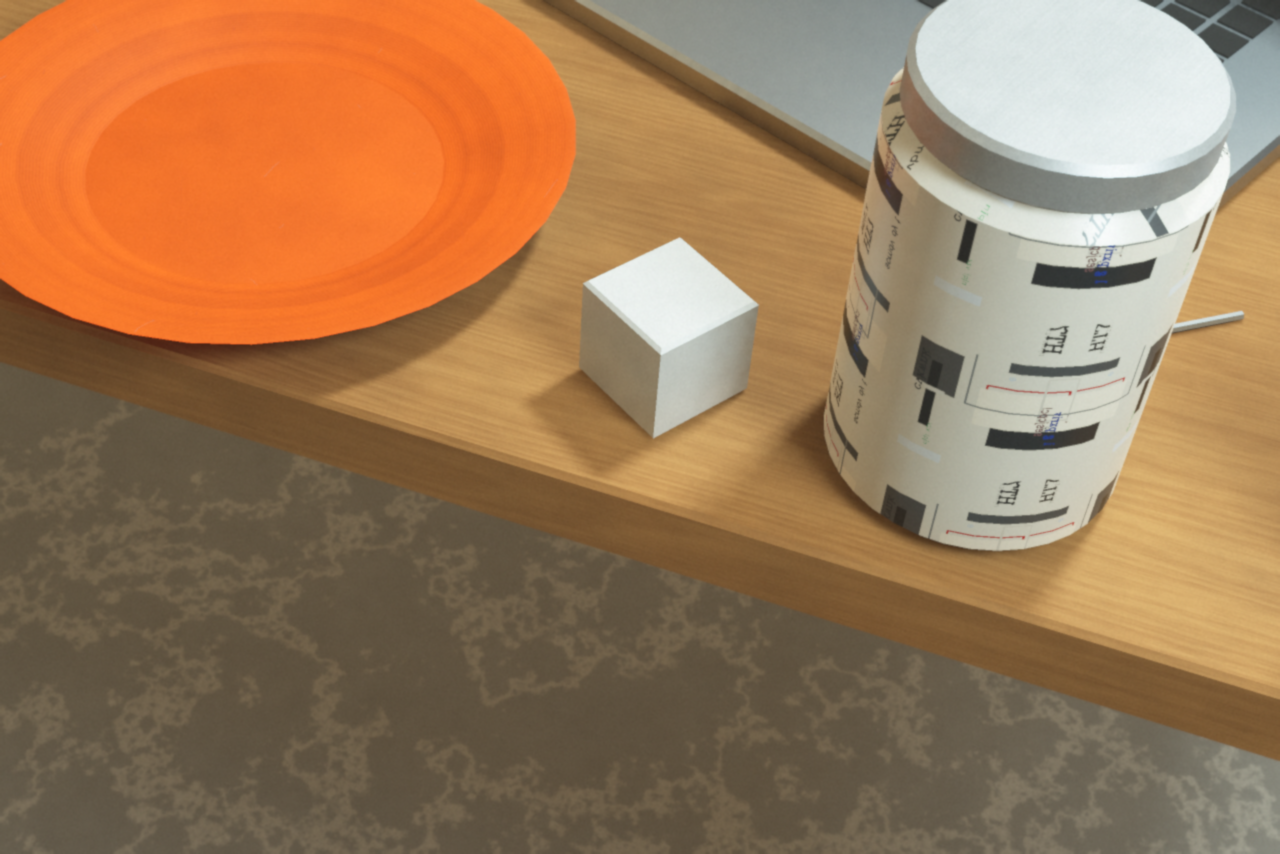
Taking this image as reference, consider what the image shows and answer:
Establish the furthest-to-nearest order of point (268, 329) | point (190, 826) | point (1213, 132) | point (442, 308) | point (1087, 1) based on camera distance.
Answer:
point (190, 826) > point (442, 308) > point (268, 329) > point (1087, 1) > point (1213, 132)

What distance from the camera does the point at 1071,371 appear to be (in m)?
0.472

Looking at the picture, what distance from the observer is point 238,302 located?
571 mm

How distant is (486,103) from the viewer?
647 millimetres

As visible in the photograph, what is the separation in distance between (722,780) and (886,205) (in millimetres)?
1105

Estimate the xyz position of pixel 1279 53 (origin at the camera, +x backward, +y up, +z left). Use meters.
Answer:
(-0.697, 0.143, -0.244)

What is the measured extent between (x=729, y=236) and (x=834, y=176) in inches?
2.07

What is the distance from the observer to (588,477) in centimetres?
54.2

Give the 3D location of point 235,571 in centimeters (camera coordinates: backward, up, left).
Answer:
(-164.2, -13.0, 36.4)

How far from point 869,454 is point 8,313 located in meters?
0.277

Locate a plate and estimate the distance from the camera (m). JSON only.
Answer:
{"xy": [270, 161], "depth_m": 0.629}

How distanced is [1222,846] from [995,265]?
1.188 meters

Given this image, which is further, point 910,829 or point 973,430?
point 910,829

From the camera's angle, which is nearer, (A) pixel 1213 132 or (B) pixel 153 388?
(A) pixel 1213 132

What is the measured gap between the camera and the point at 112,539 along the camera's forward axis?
5.444ft

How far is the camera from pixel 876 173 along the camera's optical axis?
477mm

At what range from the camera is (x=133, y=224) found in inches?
23.72

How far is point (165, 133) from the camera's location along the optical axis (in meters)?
0.637
